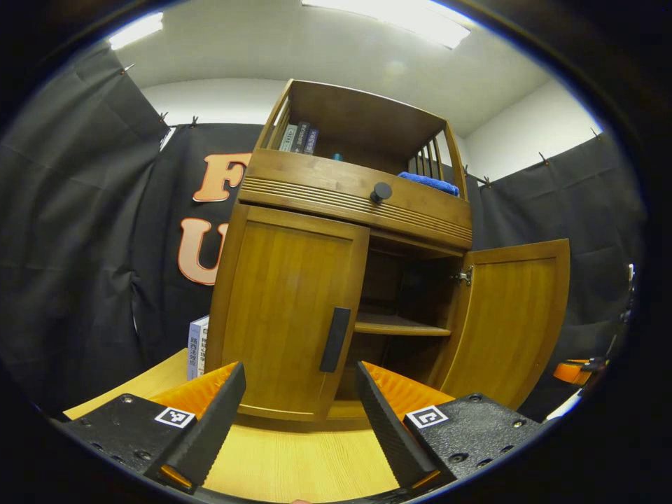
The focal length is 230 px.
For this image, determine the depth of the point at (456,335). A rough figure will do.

45 cm

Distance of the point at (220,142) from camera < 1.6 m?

yes

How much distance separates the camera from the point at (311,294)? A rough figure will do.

42 cm

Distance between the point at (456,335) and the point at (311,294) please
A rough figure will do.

37 cm

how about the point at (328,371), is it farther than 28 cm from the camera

yes

